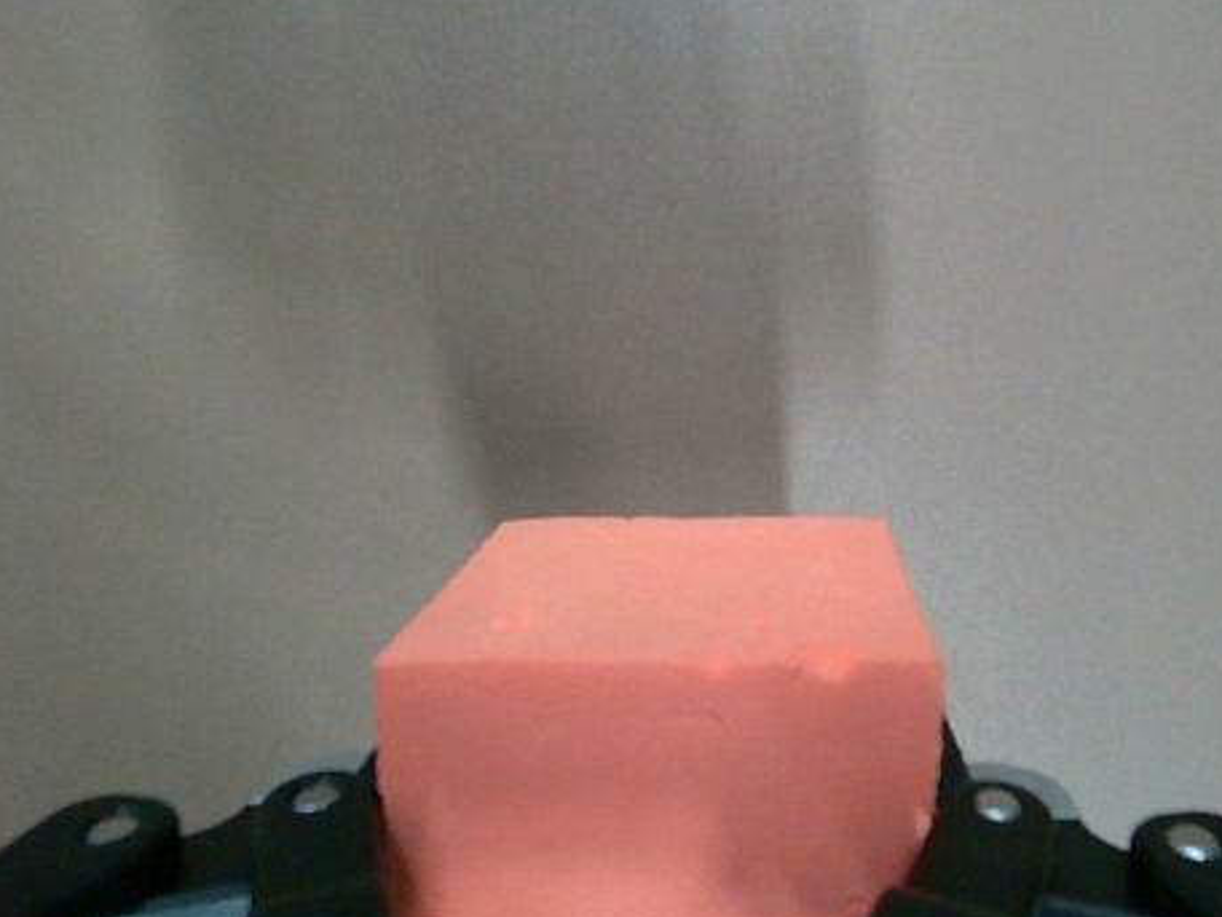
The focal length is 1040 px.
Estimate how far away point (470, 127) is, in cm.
22.0
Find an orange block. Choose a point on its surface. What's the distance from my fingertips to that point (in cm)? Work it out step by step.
Where the fingertips would meet: pixel (685, 737), depth ≈ 16.4 cm
Orange block: pixel (663, 727), depth ≈ 11.0 cm
Ahead = object depth - fingertip depth = 11.0 - 16.4 = -5.4 cm
Right of the fingertips ≈ 0.1 cm
Down from the fingertips ≈ -2.1 cm
Total distance = sqrt(ahead^2 + right^2 + down^2) = sqrt((-5.4)^2 + 0.1^2 + (-2.1)^2) = 5.8 cm
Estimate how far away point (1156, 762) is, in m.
0.245
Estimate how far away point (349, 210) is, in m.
0.221
